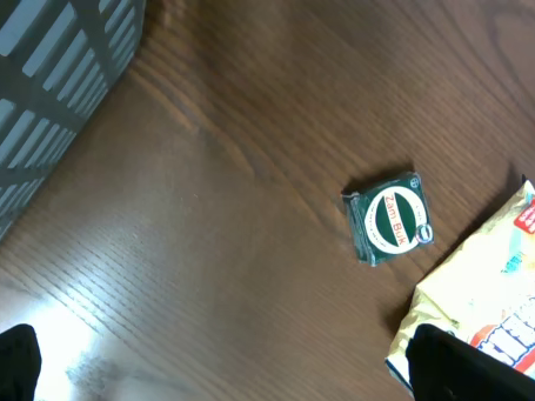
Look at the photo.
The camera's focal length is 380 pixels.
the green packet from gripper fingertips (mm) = 263
